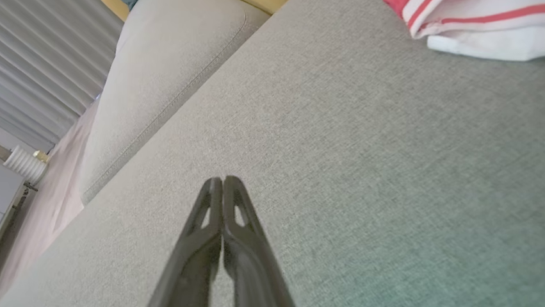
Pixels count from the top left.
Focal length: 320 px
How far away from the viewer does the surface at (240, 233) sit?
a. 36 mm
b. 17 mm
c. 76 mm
c
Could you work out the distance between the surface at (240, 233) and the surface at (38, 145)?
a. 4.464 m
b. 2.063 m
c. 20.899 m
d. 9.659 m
a
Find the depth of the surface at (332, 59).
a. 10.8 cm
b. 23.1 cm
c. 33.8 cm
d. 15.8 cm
b
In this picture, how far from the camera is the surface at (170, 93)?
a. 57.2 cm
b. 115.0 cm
a
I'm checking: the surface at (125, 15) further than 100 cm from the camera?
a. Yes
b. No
a
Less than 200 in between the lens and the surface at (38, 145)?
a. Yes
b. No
a
